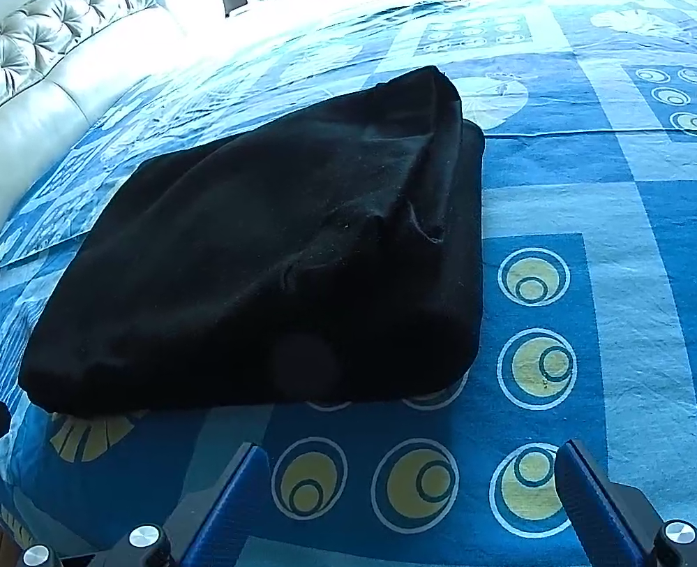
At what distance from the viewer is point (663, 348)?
140mm

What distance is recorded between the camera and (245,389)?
189 millimetres

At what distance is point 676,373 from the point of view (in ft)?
0.430

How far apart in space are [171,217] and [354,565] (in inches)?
8.77

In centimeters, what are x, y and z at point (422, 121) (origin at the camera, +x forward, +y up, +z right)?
(20.8, 8.4, 3.6)

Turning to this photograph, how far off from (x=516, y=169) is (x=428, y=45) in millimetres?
332

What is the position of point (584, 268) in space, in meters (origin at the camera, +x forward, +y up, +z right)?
(0.182, 0.010, 0.112)

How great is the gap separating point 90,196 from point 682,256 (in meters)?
0.728

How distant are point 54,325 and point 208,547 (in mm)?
240

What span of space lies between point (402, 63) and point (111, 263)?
14.84 inches

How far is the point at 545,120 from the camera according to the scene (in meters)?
0.278

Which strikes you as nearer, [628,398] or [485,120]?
[628,398]

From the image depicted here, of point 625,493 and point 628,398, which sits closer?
point 625,493

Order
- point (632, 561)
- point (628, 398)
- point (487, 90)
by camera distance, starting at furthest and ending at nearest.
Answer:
point (487, 90)
point (628, 398)
point (632, 561)

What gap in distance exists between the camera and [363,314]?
0.153m

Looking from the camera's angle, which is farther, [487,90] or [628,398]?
[487,90]

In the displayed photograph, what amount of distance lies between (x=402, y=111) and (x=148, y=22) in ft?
5.114

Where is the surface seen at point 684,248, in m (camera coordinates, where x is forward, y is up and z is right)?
(0.166, 0.023, 0.167)

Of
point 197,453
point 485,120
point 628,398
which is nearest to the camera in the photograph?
point 628,398

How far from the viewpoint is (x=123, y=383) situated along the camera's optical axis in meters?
0.192

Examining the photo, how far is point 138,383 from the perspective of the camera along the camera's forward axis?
0.190m

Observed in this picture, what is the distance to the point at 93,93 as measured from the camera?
3.470 feet

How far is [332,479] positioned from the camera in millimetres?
159
